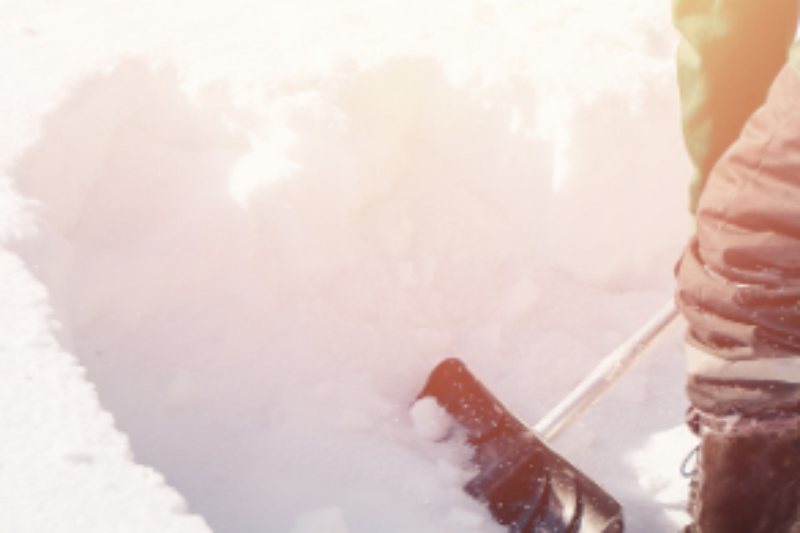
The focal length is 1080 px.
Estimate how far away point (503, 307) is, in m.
1.845
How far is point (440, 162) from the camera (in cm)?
190.0
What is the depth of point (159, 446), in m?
1.464
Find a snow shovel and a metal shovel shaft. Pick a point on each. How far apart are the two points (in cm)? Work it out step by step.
Snow shovel: pixel (539, 468), depth ≈ 147.7 cm
Metal shovel shaft: pixel (604, 375), depth ≈ 152.3 cm
Offset in the image plane ≈ 16.3 cm
Depth offset = 152.3 - 147.7 = 4.6 cm
Straight-line distance = √(offset in the image plane² + depth offset²) = √(16.3² + 4.6²) = 16.9 cm
